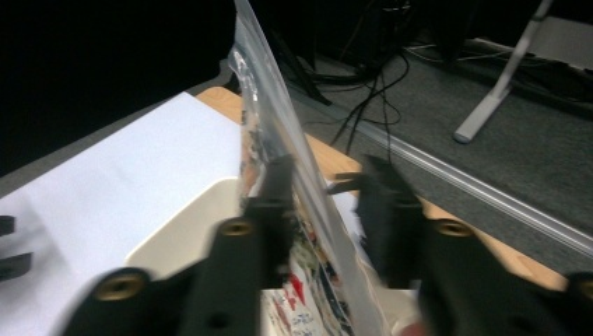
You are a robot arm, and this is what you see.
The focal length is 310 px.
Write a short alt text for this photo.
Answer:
A black robotic gripper holds a printed, partly clear plastic bag over a pale container on a table.
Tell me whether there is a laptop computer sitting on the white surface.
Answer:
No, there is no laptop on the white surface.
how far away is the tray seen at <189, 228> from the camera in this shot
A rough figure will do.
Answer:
1ft
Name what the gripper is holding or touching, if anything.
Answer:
A clear plastic bag
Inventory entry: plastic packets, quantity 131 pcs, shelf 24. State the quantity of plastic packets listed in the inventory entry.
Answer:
131 pcs
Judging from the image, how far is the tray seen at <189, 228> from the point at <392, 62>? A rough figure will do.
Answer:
6ft
